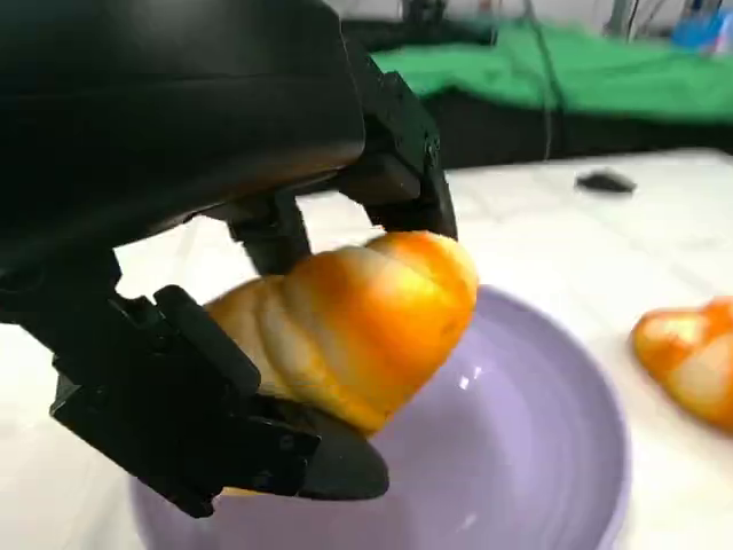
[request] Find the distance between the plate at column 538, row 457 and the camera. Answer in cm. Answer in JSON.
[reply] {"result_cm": 18.9}
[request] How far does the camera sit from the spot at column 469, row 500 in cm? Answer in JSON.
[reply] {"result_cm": 17.5}
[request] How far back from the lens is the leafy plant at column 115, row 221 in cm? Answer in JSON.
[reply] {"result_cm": null}
